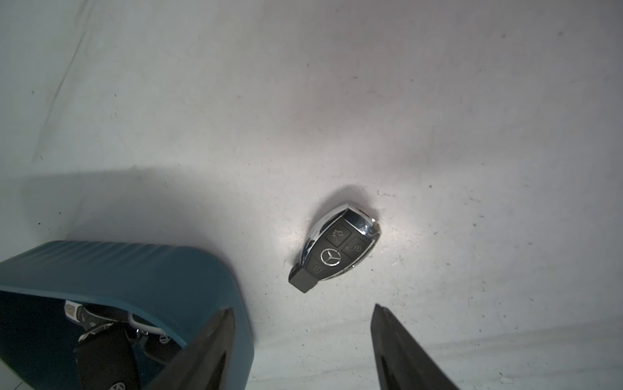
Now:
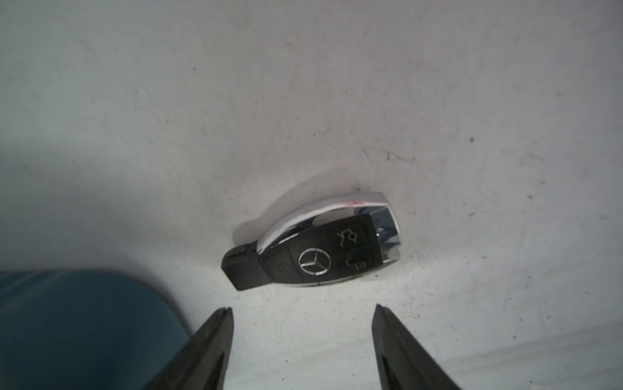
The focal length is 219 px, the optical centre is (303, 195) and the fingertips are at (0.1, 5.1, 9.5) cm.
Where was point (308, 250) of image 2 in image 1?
[326, 250]
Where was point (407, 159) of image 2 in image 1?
[390, 195]
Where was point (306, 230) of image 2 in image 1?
[323, 234]
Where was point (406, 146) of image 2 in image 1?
[389, 187]
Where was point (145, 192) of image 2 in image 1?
[229, 202]
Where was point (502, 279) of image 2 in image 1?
[464, 282]
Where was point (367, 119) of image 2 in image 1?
[365, 170]
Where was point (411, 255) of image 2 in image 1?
[395, 257]
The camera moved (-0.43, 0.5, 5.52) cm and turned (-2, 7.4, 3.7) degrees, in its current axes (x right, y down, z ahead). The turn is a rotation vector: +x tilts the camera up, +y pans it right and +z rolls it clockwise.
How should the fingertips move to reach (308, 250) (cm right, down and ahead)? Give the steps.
Match in image 1: (326, 250)
Lens distortion: small, but non-square pixels can throw off triangulation
Estimated depth ~ 8.6 cm
Right of the camera ~ 0.2 cm
Down from the camera ~ 2.0 cm
Offset = (right, down, depth) - fingertips = (0.2, 2.0, 8.6) - (0.1, 5.1, 9.5) = (0.1, -3.1, -0.9) cm
If I closed now, would that point be between the fingertips? no
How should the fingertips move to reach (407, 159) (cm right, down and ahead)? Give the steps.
Match in image 1: (390, 195)
Lens distortion: small
Corrected for the turn = (390, 195) rotated by (2, -7.4, -3.7) degrees = (358, 183)
Disparity in x = 358 - 407 = -49 px
Pixels from centre = 358 - 303 = 55 px
Depth = (focal length * move right - pixels from centre * move ahead) / disparity = (219 * (-0.43) - 55 * 5.52) / (-49) = (-94.17 - 303.6) / (-49) = -397.77 / (-49) = 8.1 cm
Right of the camera = (x - centre x) * depth / focal length = (407 - 303) * 8.1 / 219 = 3.8 cm
Down from the camera = (y - centre y) * depth / focal length = (159 - 195) * 8.1 / 219 = -1.3 cm
Offset = (right, down, depth) - fingertips = (3.8, -1.3, 8.1) - (0.1, 5.1, 9.5) = (3.7, -6.4, -1.4) cm
If I closed now, would that point be between the fingertips? no
